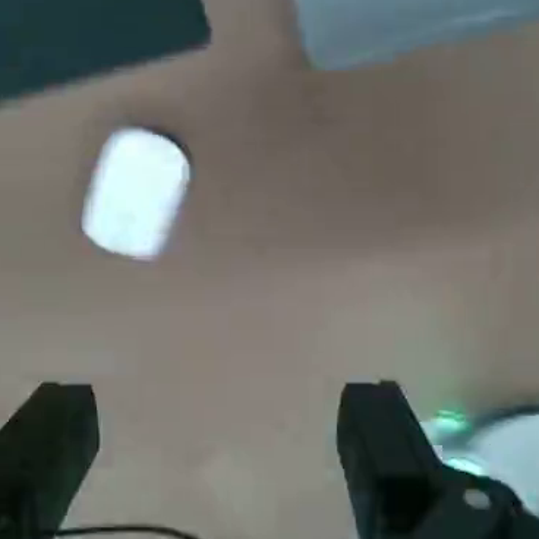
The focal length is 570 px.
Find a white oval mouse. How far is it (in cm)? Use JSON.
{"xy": [139, 182], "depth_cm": 40.5}
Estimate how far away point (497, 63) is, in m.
0.36
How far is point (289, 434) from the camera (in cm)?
60.9
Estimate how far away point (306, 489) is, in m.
0.68
